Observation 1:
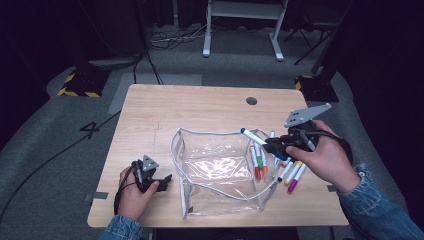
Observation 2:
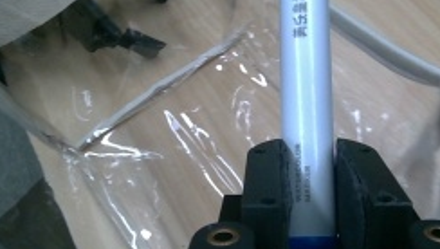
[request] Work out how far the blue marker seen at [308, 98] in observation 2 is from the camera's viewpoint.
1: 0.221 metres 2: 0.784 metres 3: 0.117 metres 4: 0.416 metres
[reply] 3
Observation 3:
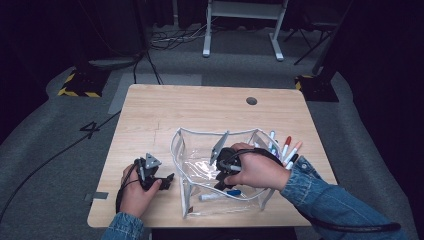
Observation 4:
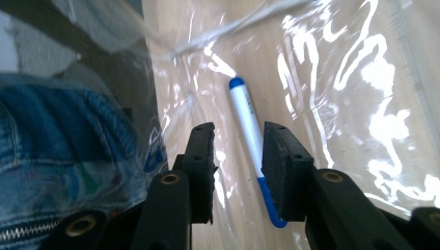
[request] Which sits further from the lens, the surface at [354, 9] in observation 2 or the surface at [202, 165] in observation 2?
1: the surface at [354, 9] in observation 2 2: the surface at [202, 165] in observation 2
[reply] 1
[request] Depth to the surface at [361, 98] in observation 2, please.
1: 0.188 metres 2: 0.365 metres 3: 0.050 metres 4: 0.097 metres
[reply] 2
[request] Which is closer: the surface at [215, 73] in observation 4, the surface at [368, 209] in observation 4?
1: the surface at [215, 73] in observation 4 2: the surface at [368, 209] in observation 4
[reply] 2
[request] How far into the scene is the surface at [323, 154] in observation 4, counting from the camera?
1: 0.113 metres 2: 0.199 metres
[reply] 2
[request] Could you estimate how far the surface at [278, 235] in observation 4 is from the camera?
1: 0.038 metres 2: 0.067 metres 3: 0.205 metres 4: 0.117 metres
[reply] 3
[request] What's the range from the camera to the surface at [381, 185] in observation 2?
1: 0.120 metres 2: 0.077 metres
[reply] 2
